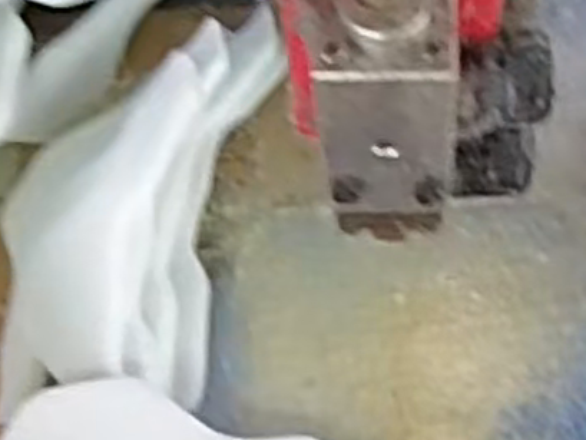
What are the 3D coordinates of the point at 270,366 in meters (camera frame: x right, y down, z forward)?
(-0.012, 0.078, 0.528)

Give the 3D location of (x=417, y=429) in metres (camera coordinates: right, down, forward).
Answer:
(0.064, 0.108, 0.504)

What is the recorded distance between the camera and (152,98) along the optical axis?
1.731ft

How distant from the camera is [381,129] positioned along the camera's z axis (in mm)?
255

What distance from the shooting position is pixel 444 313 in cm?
53.2

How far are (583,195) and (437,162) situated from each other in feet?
1.111

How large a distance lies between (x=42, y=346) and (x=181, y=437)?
0.089m

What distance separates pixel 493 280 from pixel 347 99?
31.9 centimetres

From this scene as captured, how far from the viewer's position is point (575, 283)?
54.2cm

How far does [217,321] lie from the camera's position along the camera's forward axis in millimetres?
544

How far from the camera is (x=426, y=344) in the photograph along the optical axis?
20.65 inches

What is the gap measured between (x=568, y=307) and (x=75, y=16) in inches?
12.97

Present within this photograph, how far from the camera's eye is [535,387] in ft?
1.668

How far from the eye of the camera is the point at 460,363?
1.696 feet

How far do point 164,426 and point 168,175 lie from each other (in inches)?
5.19

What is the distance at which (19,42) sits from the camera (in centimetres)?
57.6

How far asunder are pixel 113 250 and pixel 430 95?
0.298 m

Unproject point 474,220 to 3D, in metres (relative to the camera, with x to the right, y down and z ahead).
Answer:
(0.107, 0.000, 0.574)
